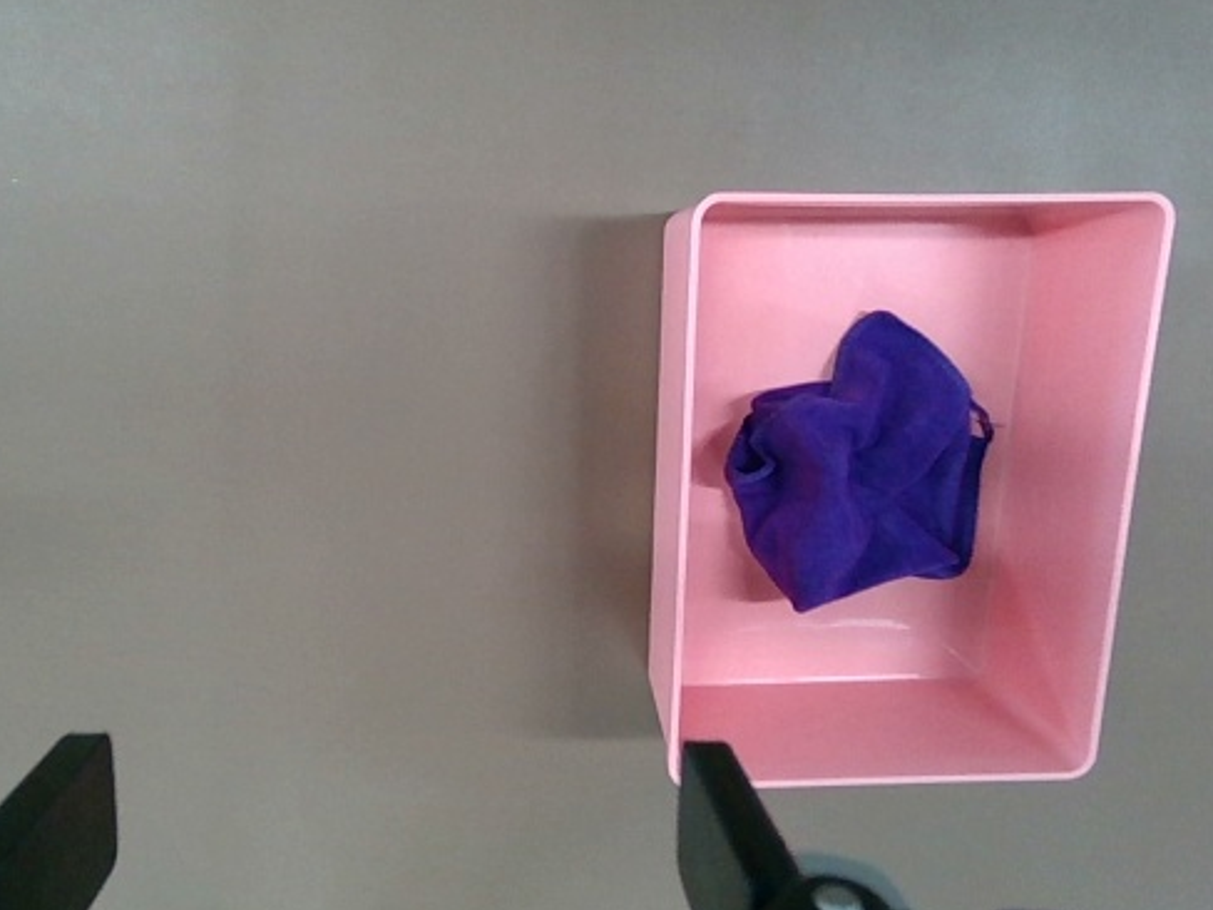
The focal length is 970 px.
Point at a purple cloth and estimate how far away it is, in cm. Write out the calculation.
Pixel: (853, 468)
Edges: (759, 558), (971, 401)
Size in the image = sqrt((971 - 759)^2 + (558 - 401)^2) = 264 px
True size ≈ 15.3 cm
Distance from the camera = focal length * true size / size in the image = 970 * 15.3 / 264 = 56.2 cm
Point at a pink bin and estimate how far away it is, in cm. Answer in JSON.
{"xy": [965, 680], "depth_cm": 62.6}
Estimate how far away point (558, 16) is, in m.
0.536
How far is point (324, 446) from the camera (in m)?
0.581
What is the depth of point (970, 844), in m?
0.656
